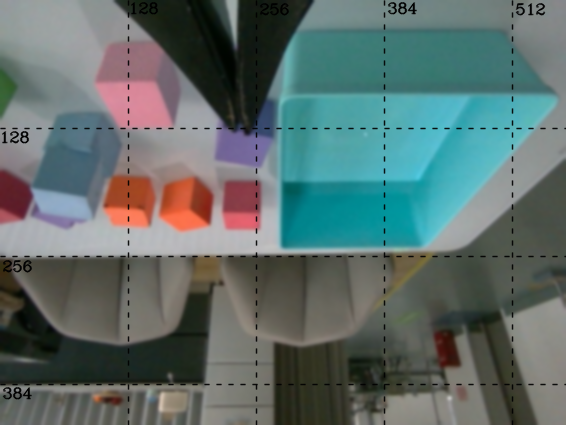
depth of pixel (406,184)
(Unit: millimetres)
~574 millimeters
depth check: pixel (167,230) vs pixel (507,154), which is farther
Pixel (167,230)
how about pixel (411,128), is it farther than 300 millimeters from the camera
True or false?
True
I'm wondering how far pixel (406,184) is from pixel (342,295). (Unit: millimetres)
~517 millimeters
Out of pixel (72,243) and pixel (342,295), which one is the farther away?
Pixel (342,295)
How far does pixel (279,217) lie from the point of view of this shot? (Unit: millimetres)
~460 millimeters
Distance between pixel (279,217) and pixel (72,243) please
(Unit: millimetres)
~571 millimeters
